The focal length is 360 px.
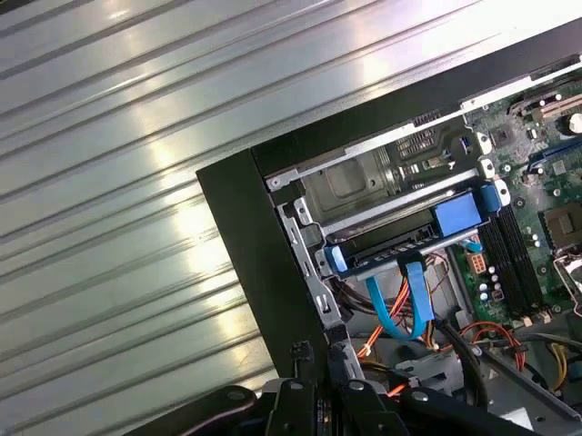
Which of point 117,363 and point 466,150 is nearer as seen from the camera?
point 466,150

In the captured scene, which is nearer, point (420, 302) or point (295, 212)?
point (420, 302)

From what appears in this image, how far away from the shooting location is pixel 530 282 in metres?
0.369

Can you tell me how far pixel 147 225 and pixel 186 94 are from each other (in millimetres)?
146

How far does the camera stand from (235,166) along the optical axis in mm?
211

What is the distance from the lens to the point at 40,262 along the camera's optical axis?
15.07 inches

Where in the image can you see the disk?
(400,238)

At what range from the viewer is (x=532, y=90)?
36.1cm

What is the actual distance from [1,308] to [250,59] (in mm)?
378

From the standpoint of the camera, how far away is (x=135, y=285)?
0.387 m

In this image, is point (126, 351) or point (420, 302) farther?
point (126, 351)

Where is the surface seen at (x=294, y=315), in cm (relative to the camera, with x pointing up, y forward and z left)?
(-5.6, 21.7, -0.2)

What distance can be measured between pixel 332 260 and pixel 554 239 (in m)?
0.289

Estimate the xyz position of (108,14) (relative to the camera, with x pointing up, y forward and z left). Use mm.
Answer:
(216, 370, 190)

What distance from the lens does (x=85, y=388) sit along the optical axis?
39.1cm

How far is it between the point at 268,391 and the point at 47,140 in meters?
0.390

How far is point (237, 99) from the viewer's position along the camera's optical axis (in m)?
0.380

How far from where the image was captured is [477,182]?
0.763 ft
